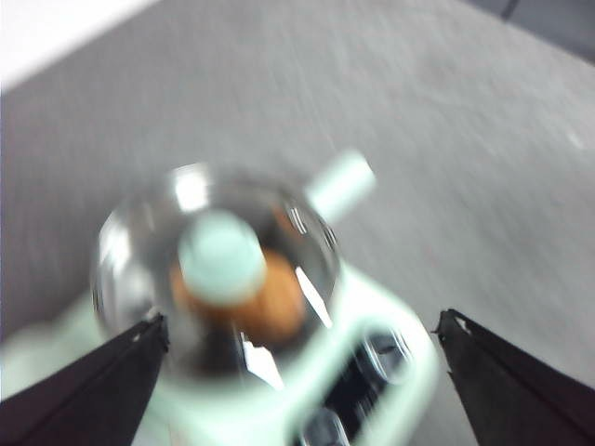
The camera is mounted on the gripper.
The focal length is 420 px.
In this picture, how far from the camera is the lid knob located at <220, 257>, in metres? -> 0.234 m
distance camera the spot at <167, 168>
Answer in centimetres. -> 47.2 cm
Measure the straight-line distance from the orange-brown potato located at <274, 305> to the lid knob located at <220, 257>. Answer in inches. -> 2.3 in
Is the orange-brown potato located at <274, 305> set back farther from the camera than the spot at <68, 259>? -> Nope
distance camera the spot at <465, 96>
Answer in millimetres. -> 590 mm
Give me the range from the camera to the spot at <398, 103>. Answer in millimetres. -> 567 mm
